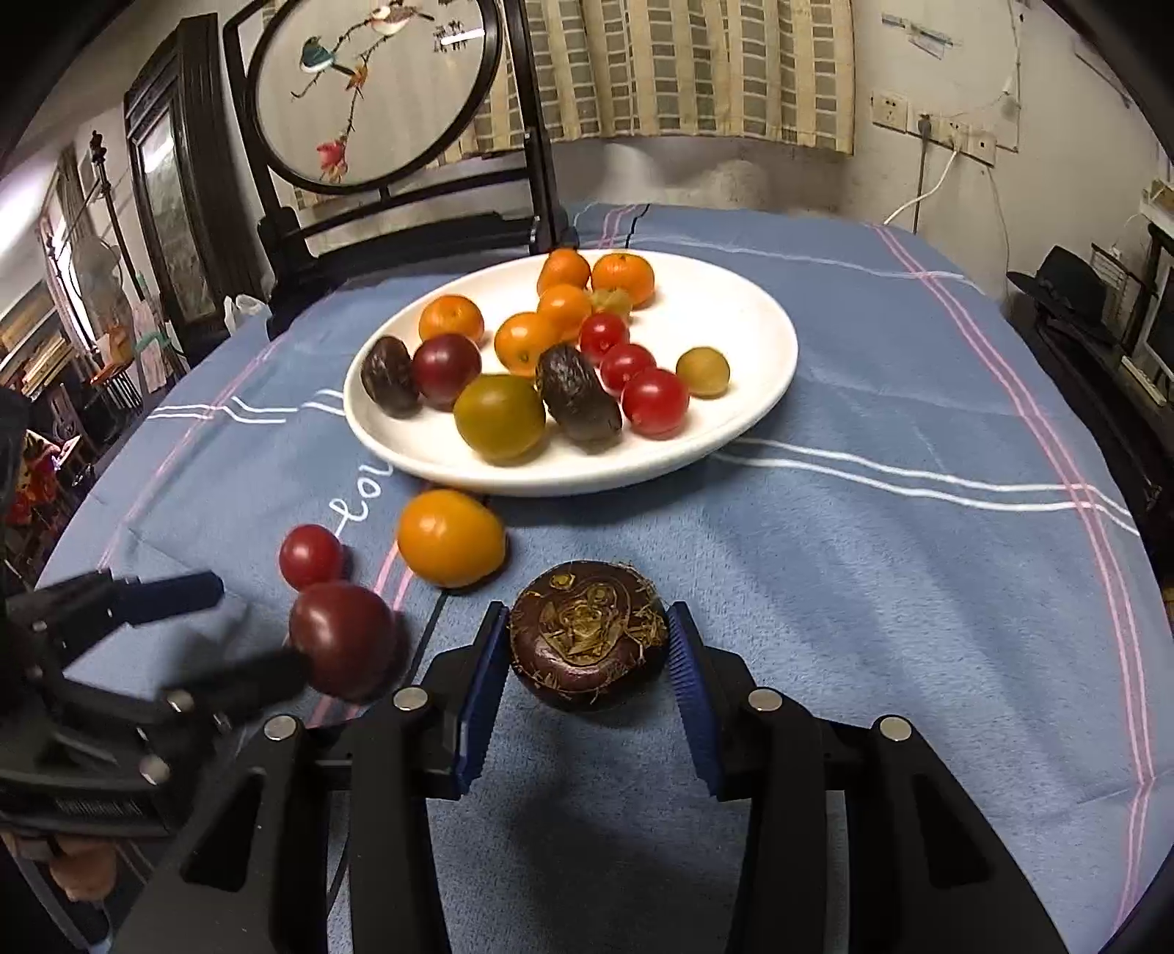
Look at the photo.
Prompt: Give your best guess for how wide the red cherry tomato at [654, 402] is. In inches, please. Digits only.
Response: 1.1

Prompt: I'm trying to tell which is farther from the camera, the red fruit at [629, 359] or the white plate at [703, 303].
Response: white plate

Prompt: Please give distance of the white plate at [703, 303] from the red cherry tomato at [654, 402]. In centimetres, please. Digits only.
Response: 13.9

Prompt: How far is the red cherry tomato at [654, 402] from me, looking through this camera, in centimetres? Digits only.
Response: 19.1

